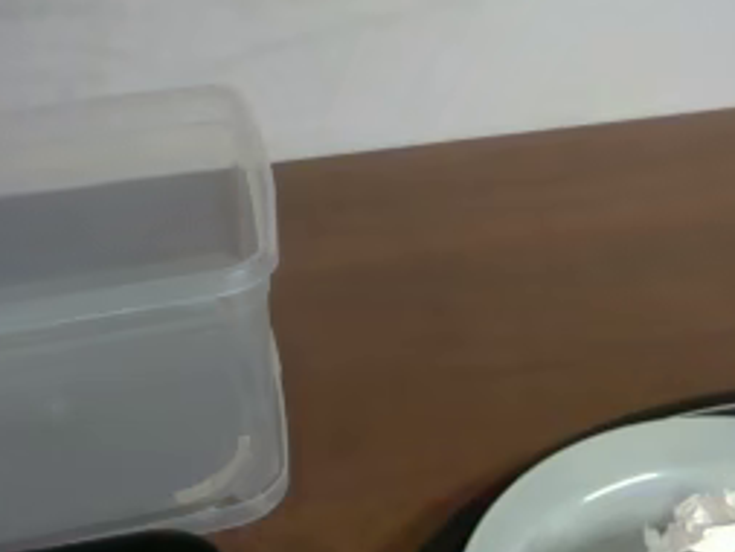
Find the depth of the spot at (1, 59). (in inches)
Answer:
approximately 22.6 inches
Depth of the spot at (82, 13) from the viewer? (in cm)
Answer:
approximately 56.6 centimetres
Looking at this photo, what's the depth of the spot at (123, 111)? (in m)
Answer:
approximately 0.445 metres
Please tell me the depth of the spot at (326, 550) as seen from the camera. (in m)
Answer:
approximately 0.328 metres
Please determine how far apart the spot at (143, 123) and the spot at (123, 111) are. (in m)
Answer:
approximately 0.010 metres
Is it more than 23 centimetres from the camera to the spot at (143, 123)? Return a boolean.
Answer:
true
